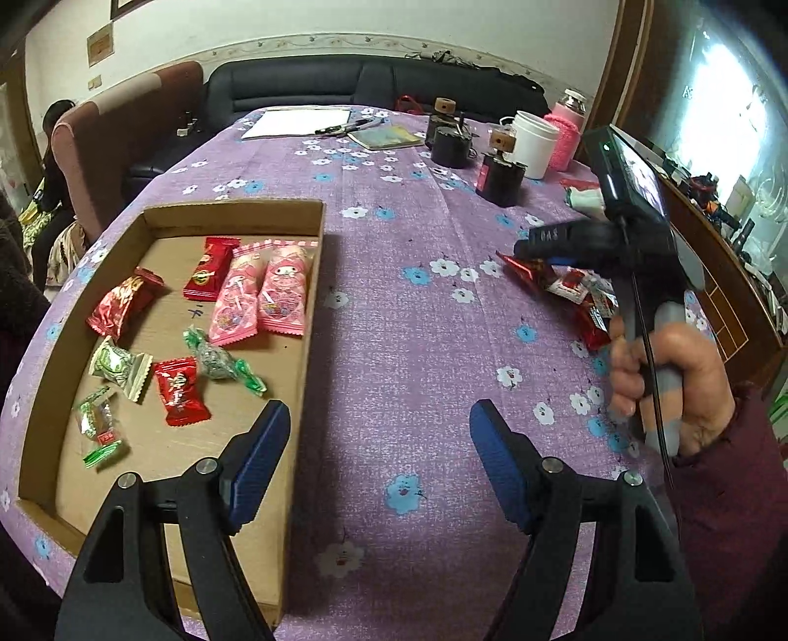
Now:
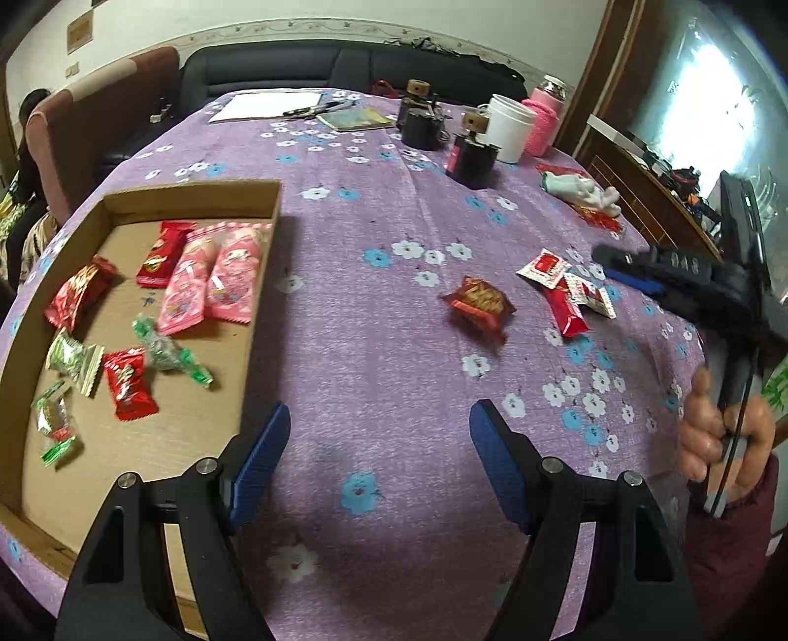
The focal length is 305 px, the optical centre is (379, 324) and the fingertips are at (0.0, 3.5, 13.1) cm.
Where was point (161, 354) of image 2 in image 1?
[216, 364]
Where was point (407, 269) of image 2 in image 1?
[444, 287]
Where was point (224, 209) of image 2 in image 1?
[267, 226]
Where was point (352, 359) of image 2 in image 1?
[396, 371]
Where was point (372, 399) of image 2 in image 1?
[415, 407]
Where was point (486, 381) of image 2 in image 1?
[518, 391]
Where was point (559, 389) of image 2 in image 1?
[585, 398]
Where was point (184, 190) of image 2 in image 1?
[227, 207]
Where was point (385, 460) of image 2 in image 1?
[427, 463]
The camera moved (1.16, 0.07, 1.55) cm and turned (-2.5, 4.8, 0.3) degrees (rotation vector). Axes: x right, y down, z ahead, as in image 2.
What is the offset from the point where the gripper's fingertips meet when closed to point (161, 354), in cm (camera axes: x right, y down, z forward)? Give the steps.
Same point in image 1: (216, 364)
Lens distortion: too large to triangulate
Estimated depth: about 13.9 cm
Right of the camera: about -12.2 cm
Down from the camera: about 1.7 cm
From the fingertips = (right, down, depth) - fingertips = (-12.2, 1.7, 13.9) - (0.0, 3.5, 13.1) = (-12.2, -1.8, 0.8) cm
Between the fingers? no
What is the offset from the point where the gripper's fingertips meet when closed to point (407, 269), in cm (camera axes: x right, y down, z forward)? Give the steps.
Same point in image 1: (444, 287)
Lens distortion: too large to triangulate
Estimated depth: about 23.5 cm
Right of the camera = (x - centre x) * depth / focal length = (407 - 379) * 23.5 / 305 = 2.2 cm
Down from the camera = (y - centre y) * depth / focal length = (269 - 324) * 23.5 / 305 = -4.2 cm
From the fingertips = (right, down, depth) - fingertips = (2.2, -4.2, 23.5) - (0.0, 3.5, 13.1) = (2.2, -7.7, 10.4) cm
Between the fingers? no
